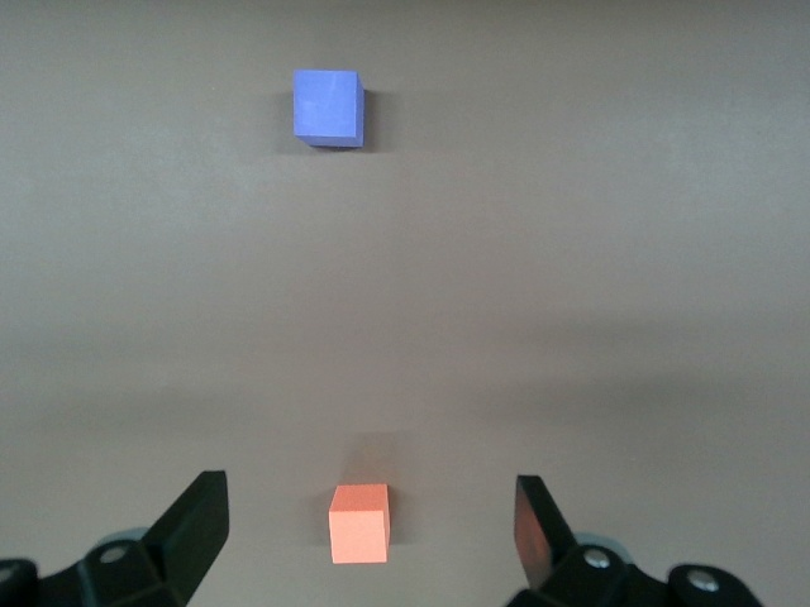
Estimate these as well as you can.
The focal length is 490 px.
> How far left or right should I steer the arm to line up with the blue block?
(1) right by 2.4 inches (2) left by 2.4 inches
(2)
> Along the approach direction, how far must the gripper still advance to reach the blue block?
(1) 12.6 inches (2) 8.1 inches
(1)
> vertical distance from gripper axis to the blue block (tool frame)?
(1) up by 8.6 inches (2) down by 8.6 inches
(1)
